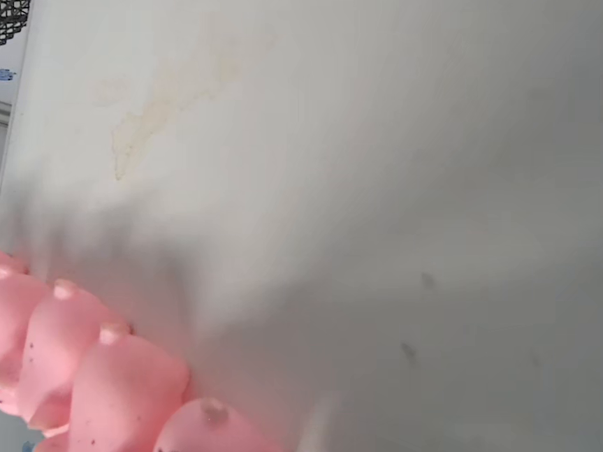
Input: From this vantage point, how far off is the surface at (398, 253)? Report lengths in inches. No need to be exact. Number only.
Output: 4
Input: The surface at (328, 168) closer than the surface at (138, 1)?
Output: yes
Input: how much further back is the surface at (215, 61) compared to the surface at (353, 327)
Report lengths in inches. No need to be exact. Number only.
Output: 1
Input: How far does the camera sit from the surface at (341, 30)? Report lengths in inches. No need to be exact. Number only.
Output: 4
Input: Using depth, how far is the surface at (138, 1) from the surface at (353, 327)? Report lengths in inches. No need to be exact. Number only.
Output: 5
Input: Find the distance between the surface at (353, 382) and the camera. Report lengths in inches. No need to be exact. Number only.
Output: 4
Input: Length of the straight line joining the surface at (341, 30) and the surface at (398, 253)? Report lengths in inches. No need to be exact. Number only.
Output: 2
